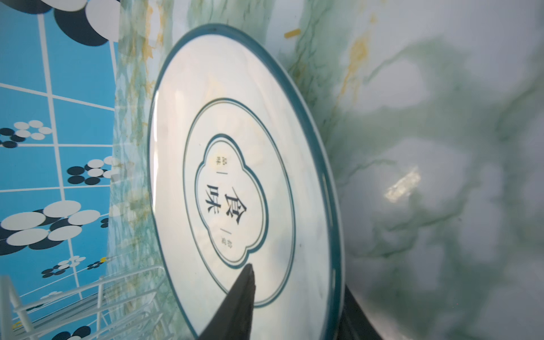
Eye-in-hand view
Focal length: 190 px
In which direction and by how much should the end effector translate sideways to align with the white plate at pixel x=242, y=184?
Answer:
Something like 2.7cm to the left.
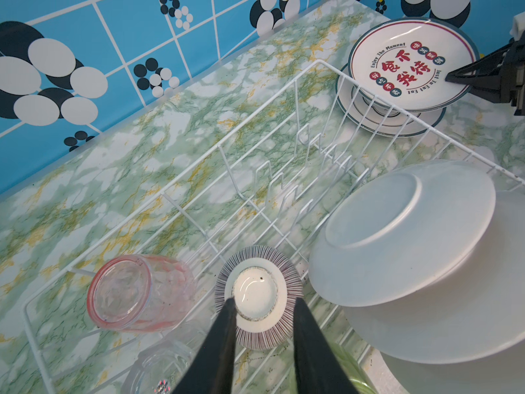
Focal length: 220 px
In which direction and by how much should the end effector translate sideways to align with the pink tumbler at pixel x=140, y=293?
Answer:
Something like 11.5cm to the left.
